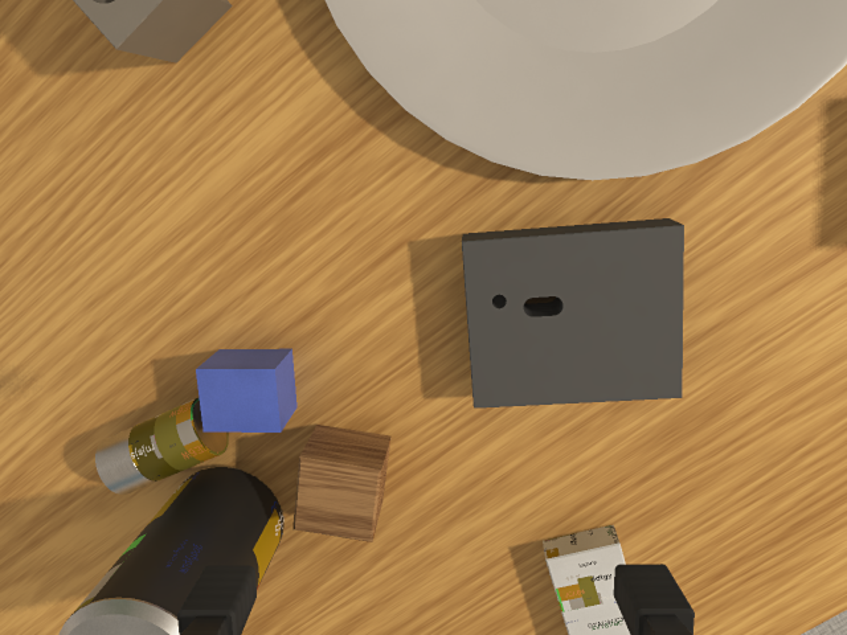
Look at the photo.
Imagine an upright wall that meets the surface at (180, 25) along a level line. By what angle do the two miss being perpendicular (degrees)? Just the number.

90

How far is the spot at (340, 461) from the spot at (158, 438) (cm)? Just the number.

10

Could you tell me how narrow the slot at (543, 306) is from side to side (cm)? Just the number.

1

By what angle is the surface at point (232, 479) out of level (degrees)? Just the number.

90

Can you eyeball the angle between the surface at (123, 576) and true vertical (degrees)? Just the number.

0

